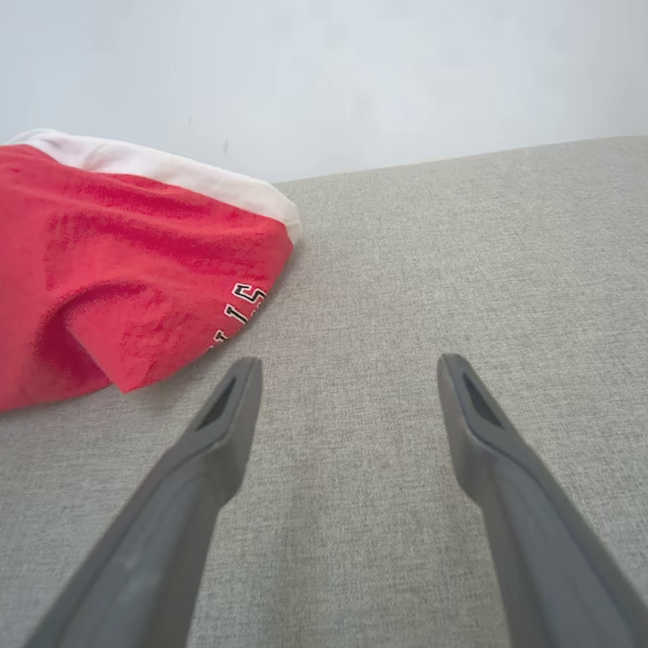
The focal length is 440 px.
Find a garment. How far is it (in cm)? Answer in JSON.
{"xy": [59, 271], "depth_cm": 16.1}
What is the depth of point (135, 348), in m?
0.168
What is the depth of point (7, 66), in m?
0.482
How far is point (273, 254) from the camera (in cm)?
22.9
